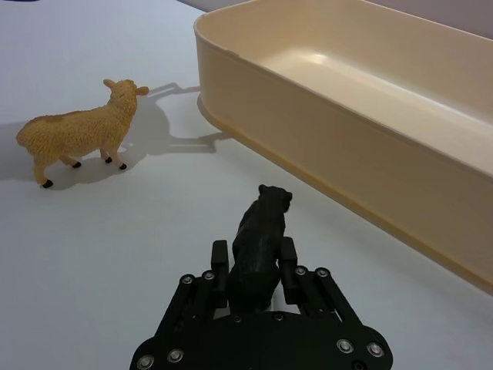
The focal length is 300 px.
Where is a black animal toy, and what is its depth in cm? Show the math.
Position in the image: (259, 241)
Edge pixels: (233, 246), (279, 253)
Span in the image = √((279 − 233)² + (253 − 246)²) = 47 px
Real span ≈ 2.5 cm
Distance from the camera = focal length × real span / span in the image = 300 × 2.5 / 47 = 16.0 cm
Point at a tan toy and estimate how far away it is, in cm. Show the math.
Position in the image: (73, 135)
Edge pixels: (33, 169), (134, 114)
Span in the image = √((134 − 33)² + (169 − 114)²) = 115 px
Real span ≈ 7.9 cm
Distance from the camera = focal length × real span / span in the image = 300 × 7.9 / 115 = 20.6 cm
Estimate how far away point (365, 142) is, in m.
0.196
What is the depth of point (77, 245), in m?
0.196
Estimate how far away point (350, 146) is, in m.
0.206
